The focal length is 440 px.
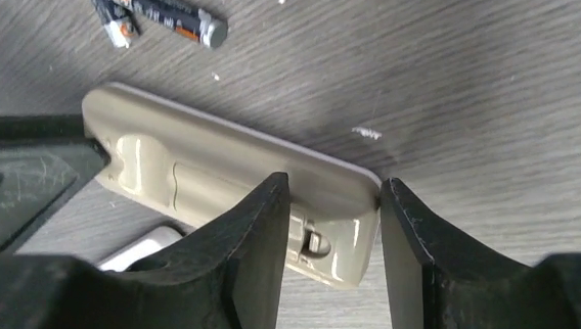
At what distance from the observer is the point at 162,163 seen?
18.1 cm

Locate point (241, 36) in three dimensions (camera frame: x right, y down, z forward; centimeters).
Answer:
(-1.6, -4.4, 15.2)

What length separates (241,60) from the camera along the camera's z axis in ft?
0.519

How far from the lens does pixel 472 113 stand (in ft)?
0.413

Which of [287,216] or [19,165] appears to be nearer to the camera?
[287,216]

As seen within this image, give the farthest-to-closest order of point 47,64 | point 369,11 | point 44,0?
point 47,64 → point 44,0 → point 369,11

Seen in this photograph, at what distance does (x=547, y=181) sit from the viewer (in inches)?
4.95

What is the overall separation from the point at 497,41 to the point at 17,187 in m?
0.181

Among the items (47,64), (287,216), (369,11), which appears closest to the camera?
(369,11)

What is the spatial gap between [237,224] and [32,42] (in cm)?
17.0

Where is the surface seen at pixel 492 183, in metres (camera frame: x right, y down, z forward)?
(0.065, 0.006, 0.136)

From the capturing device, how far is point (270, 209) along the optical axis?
113mm

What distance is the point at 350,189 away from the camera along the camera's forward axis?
14.7 centimetres

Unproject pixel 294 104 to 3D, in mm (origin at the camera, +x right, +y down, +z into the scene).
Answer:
(2, -21, 158)

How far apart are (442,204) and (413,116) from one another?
35 mm

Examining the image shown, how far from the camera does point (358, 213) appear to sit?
14.7 centimetres

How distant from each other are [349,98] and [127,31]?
8.8 centimetres

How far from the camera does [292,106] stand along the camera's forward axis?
0.159 metres

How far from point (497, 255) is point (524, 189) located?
64 millimetres

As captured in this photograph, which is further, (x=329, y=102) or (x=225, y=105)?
(x=225, y=105)

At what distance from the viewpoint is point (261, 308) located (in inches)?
3.97

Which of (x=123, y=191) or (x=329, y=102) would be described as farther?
(x=123, y=191)

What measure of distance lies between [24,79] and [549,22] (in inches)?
9.45
